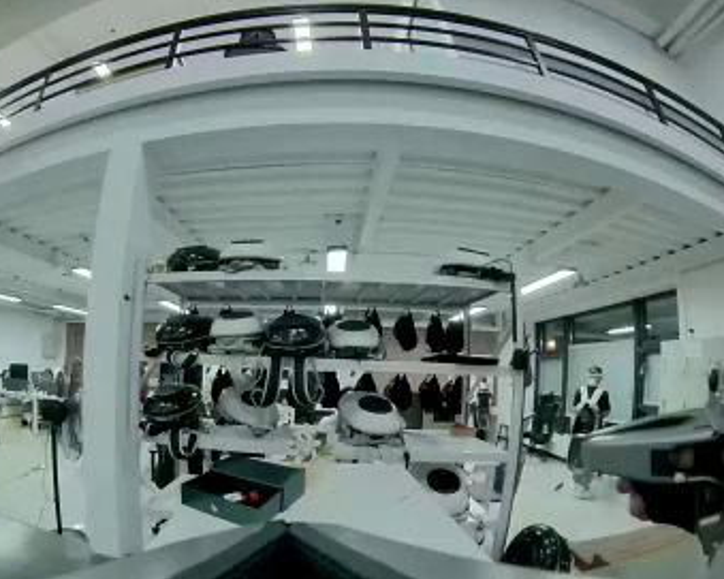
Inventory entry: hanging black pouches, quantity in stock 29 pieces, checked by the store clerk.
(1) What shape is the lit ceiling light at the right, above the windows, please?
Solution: Long and narrow, like a bar
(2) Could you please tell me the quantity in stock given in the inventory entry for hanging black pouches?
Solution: 29 pieces
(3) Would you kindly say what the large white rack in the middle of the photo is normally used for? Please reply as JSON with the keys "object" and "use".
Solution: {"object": "rack", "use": "storing items on shelves"}
(4) Check which of the point located at (244, 492) and the surface at (342, 415) is farther from the camera.
Solution: The surface at (342, 415).
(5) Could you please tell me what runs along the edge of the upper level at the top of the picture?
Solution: A black metal railing
